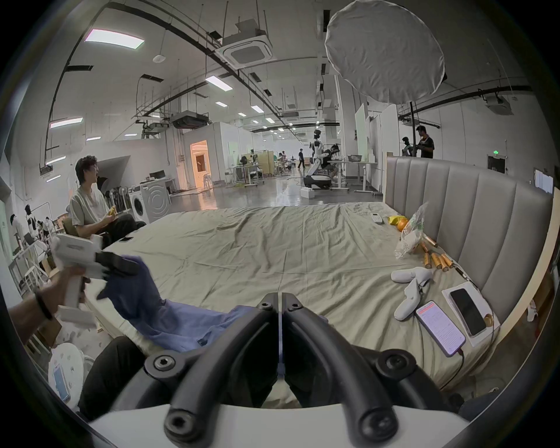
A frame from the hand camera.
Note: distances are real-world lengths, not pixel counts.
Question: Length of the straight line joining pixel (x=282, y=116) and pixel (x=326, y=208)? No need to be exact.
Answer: 7.4 m

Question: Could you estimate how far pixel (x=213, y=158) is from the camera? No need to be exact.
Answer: 6.8 m

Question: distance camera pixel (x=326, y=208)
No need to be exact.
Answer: 1.1 m

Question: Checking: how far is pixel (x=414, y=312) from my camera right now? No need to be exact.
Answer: 0.3 m

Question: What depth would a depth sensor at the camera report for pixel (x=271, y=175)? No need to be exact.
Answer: 7.0 m

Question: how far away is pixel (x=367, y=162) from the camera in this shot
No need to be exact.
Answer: 3.3 m

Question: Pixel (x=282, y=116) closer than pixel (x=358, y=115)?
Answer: no

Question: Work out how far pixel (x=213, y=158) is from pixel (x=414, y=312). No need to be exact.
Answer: 8.0 m

